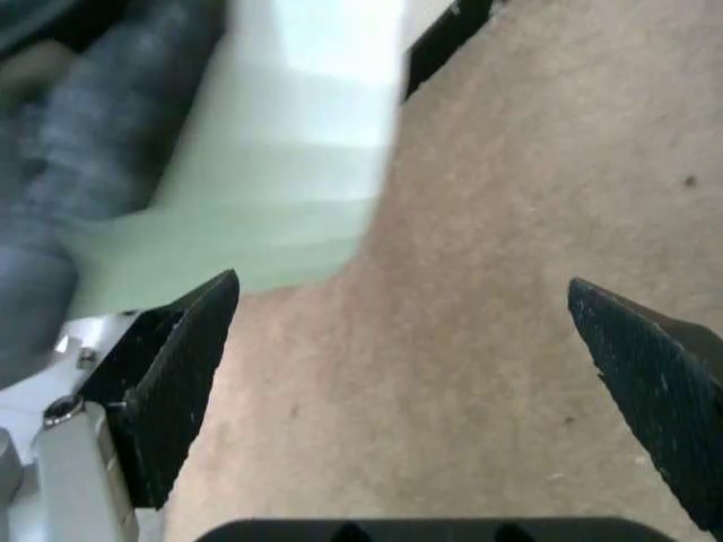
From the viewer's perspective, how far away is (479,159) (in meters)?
0.480

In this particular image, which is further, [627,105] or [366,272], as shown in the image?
[366,272]

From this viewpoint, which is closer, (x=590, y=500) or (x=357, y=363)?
(x=590, y=500)

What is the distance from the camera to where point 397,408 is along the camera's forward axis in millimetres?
448

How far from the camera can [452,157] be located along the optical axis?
51.1 cm

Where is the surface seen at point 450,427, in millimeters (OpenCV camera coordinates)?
(103, 125, 397)

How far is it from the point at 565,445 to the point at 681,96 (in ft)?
0.900

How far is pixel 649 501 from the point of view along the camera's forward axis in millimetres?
277

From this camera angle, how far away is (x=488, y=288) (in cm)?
41.8

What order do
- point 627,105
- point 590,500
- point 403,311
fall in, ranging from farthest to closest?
1. point 403,311
2. point 627,105
3. point 590,500

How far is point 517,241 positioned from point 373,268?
8.21 inches

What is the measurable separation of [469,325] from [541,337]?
79mm

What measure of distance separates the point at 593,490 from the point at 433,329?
0.199 metres

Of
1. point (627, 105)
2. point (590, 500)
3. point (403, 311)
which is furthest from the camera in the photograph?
point (403, 311)

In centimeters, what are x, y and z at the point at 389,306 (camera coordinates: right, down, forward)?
(4.6, 3.4, 50.6)

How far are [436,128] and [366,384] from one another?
0.982 ft

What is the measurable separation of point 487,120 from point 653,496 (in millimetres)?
357

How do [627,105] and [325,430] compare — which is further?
[325,430]

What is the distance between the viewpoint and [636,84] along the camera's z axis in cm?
37.7

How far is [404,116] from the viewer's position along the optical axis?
1.963 feet

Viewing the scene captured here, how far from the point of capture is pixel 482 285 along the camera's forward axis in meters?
0.424

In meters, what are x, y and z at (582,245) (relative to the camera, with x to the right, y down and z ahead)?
(0.229, -0.021, 0.366)

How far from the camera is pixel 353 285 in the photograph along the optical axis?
0.564 meters
